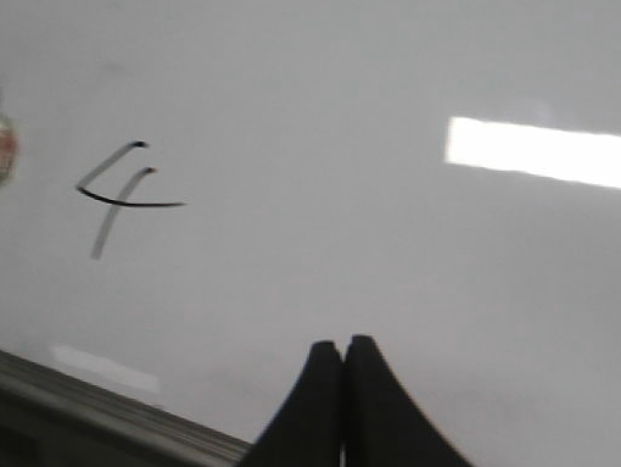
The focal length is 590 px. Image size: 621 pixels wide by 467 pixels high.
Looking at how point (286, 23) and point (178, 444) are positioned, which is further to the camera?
point (286, 23)

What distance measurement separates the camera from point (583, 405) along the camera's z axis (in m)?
0.267

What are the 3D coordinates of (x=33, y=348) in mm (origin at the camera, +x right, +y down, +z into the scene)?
(-161, 66, 361)

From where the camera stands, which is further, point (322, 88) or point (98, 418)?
point (322, 88)

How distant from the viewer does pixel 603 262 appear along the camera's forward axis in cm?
28.5

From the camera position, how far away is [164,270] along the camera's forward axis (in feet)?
1.164

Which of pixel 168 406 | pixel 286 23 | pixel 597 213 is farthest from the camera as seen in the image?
pixel 286 23

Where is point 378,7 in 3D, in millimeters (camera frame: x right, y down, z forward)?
(43, -144, 378)

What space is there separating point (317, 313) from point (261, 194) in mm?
82

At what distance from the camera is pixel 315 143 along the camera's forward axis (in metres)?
0.355

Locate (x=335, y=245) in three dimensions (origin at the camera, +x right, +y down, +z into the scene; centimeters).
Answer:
(1.4, 0.7, 32.9)

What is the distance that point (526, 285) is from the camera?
0.956ft

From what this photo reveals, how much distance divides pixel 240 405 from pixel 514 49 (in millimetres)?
250

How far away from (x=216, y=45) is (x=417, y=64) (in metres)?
0.139

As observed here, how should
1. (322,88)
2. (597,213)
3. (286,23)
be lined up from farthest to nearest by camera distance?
(286,23) → (322,88) → (597,213)

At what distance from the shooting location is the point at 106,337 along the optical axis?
1.149 feet

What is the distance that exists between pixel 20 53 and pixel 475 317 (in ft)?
1.235

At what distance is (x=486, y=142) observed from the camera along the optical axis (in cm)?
32.4

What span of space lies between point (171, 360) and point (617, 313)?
23.0 centimetres

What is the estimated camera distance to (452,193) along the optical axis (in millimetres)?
319

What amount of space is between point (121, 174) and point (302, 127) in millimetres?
121

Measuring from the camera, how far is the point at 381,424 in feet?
0.271

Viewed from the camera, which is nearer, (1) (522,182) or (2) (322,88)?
(1) (522,182)
